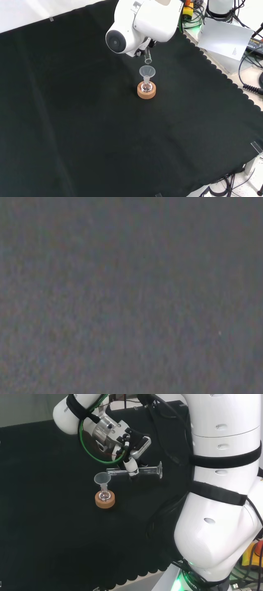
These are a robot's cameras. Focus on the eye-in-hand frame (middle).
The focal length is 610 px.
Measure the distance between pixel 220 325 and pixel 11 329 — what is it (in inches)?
4.13

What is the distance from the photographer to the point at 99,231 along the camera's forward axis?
289 millimetres

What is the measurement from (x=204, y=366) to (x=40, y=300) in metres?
0.093

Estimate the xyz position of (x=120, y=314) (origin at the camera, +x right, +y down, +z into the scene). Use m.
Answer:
(-0.005, 0.009, 0.303)

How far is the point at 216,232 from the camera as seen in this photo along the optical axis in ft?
0.996

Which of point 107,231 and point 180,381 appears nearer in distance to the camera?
point 107,231

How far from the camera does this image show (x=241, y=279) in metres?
0.314

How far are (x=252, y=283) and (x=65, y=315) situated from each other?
0.319 feet

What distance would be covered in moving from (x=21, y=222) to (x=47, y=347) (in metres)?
0.062

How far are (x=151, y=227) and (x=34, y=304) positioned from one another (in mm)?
66

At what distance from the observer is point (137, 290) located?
30.2 centimetres

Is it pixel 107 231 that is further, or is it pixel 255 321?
pixel 255 321

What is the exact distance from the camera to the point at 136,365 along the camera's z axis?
1.026 feet

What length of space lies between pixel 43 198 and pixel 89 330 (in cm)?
6.8

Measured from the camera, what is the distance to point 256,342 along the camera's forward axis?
0.326 m

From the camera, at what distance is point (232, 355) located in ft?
1.066

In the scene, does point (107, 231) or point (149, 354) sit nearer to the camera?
point (107, 231)

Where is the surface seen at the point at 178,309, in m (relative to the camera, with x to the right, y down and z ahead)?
(0.023, 0.007, 0.310)

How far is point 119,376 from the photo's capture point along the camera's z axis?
0.312 meters

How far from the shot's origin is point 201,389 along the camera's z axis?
32.6cm

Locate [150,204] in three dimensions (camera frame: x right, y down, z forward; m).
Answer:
(0.009, -0.044, 0.292)
